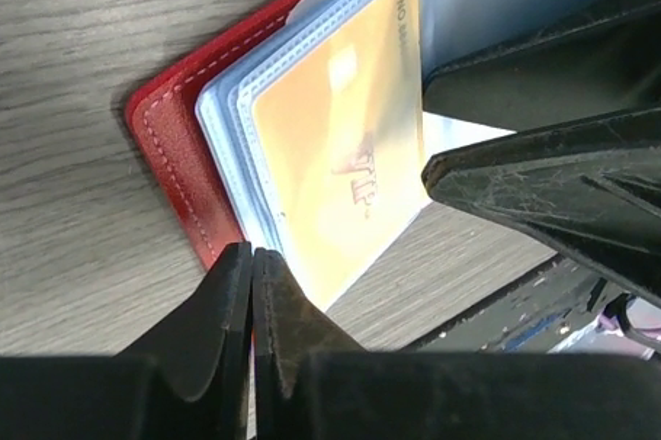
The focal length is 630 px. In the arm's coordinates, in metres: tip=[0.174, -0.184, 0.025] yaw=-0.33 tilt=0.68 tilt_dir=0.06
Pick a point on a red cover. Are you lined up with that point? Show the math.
Red cover: at (163, 124)
Going straight down, the gripper lands at: (217, 228)
Error right in the image ≈ -0.012 m
Error up in the image ≈ 0.035 m
Image right, in the arm's axes = (cos(yaw), sin(yaw)) = (cos(-0.33), sin(-0.33)) = (0.946, -0.324)
Image up, in the arm's axes = (-sin(yaw), cos(yaw)) = (0.324, 0.946)
Move = error right × image right + error up × image up = -0.012 × (0.946, -0.324) + 0.035 × (0.324, 0.946) = (0.000, 0.037) m
New position = tip + move = (0.174, -0.184) + (0.000, 0.037) = (0.174, -0.147) m
Length of the move = √(0.000² + 0.037²) = 0.037 m
Lined up (within 0.02 m)? 0.037 ≥ 0.02, so no
